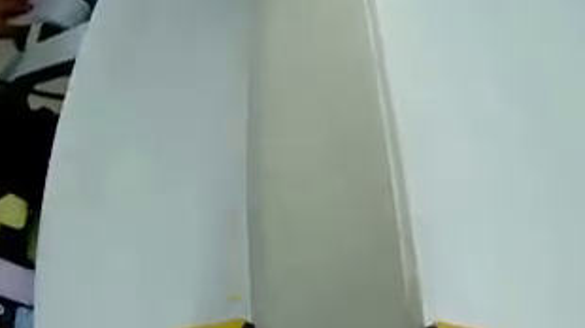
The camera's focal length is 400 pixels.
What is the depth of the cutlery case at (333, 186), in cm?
12.6
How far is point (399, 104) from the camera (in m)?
0.18
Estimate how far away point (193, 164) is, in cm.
17.2
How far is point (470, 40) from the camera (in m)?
0.19
